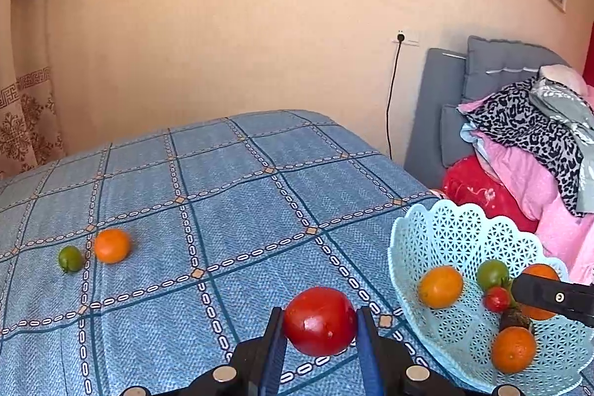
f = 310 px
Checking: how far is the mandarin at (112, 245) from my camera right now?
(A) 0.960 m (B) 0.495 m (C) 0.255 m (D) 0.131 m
C
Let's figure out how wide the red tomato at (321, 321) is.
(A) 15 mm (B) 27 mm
B
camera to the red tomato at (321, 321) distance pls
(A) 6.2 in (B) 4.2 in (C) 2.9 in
B
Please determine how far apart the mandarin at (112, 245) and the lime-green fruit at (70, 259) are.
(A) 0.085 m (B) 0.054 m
B
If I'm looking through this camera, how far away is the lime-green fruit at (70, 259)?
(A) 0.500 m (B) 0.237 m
B
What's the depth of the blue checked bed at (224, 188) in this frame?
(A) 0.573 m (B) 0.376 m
B
